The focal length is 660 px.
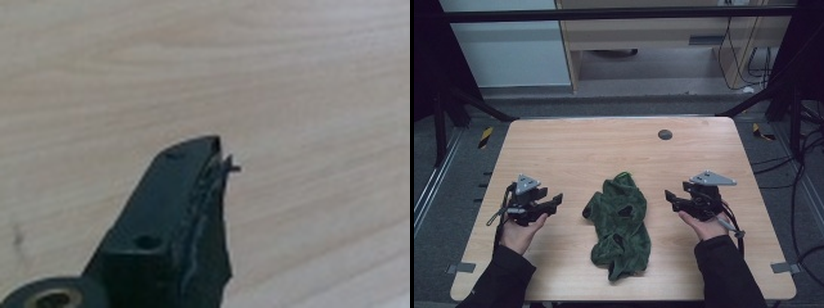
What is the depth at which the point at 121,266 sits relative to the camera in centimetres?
7.4

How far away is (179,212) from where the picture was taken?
8.0cm

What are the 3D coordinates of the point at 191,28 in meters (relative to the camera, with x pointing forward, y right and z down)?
(0.253, -0.004, -0.048)

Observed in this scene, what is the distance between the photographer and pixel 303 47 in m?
0.245

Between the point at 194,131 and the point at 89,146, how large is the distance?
3.5 cm

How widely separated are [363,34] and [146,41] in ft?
0.271

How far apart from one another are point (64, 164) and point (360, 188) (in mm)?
96

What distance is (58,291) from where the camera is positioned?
73mm

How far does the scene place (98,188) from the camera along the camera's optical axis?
0.214 metres

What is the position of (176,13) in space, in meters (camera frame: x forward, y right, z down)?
(0.258, -0.010, -0.055)

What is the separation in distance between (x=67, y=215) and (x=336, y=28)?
0.121 meters

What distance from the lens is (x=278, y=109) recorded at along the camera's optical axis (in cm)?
22.8

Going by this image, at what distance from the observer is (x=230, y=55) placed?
0.800 ft

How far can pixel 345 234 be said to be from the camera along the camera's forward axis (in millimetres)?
199

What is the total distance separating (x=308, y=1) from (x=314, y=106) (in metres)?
0.054

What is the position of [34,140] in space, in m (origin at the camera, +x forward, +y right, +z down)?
(0.227, -0.055, -0.005)

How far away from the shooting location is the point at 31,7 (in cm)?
26.3
